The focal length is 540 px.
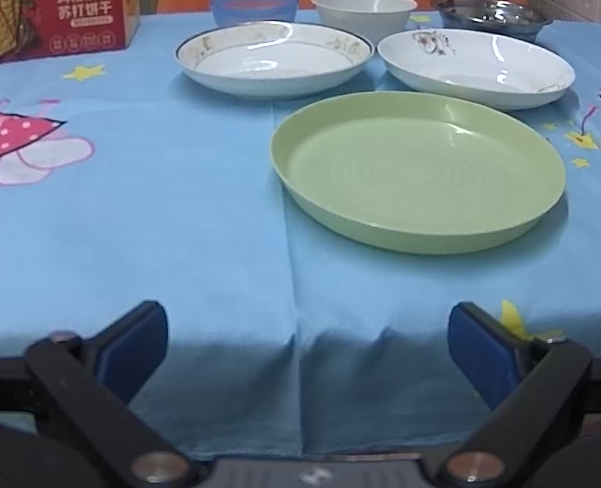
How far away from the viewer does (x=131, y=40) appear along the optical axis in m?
0.577

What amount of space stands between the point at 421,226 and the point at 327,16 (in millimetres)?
325

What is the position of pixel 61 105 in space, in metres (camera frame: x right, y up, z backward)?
(-0.205, 0.112, -0.415)

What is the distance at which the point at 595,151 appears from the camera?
0.356 metres

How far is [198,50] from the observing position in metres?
0.473

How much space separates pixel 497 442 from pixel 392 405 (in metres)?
0.169

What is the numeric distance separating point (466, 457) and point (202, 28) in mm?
633

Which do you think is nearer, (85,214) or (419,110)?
(85,214)

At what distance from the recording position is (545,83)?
436mm

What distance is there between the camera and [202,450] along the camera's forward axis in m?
0.231

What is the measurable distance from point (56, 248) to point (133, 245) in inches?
1.68

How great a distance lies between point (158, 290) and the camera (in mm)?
240

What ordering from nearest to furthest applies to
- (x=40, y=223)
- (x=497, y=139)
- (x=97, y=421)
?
(x=97, y=421) → (x=40, y=223) → (x=497, y=139)

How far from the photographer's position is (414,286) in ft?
0.803

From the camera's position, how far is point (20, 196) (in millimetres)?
303

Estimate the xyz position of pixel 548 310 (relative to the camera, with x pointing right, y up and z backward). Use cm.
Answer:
(11.3, -3.3, -22.9)

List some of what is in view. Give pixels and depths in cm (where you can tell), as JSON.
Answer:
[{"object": "white plate", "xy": [476, 67], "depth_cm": 48.6}, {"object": "green plate", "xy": [419, 172], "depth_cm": 32.4}, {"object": "steel bowl", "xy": [493, 16]}, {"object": "desk", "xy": [160, 204], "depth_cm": 29.8}, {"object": "white bowl", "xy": [363, 9]}, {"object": "patterned plate", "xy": [274, 58], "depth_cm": 49.1}]

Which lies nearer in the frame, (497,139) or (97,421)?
(97,421)
